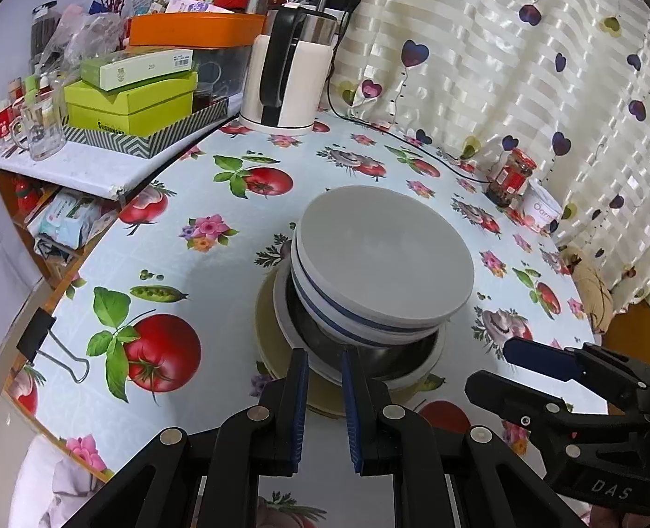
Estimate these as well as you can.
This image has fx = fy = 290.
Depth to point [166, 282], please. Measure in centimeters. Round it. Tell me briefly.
The depth of point [166, 282] is 23 cm.
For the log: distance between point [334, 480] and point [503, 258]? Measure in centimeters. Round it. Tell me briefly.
Point [334, 480] and point [503, 258] are 41 cm apart.
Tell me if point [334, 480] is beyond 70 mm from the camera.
Yes
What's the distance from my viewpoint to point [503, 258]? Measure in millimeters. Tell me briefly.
From the viewpoint of this photo, point [503, 258] is 406 mm away.
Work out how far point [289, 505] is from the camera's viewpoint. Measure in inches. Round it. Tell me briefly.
Looking through the camera, point [289, 505] is about 5 in away.
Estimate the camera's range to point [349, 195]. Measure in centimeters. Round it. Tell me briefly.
The estimated depth of point [349, 195] from the camera is 19 cm.
